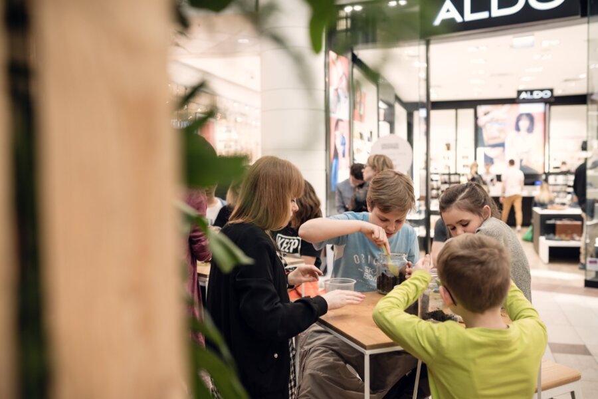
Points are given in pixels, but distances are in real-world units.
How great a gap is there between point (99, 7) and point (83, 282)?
125mm

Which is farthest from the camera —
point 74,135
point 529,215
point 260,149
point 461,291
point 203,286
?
point 529,215

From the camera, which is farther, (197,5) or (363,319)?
(363,319)

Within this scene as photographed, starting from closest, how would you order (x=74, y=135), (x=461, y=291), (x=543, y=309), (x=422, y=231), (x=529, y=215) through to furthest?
(x=74, y=135) → (x=461, y=291) → (x=543, y=309) → (x=422, y=231) → (x=529, y=215)

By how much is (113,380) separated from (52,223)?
79mm

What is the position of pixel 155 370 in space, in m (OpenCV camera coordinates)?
(-0.07, 0.09, 0.25)

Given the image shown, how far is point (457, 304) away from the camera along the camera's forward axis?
1.60 m

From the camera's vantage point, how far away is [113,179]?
0.77 ft

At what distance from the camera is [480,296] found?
1.51m

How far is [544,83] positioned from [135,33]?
15.9 m

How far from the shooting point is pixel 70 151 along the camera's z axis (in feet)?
0.74

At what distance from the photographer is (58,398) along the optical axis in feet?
0.76

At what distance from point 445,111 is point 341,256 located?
15.0 m

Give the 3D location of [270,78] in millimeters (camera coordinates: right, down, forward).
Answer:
(-22, -95, 393)

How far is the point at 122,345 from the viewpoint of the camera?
0.78ft

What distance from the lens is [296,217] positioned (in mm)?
3572

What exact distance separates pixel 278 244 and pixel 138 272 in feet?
11.1

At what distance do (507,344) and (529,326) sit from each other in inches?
5.8

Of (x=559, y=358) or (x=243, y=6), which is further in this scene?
(x=559, y=358)

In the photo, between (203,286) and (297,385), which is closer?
(297,385)

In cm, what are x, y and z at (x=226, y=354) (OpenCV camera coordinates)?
(-7, 15, 50)

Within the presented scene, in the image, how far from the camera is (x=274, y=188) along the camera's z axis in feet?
6.06

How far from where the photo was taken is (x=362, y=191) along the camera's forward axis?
17.7 feet
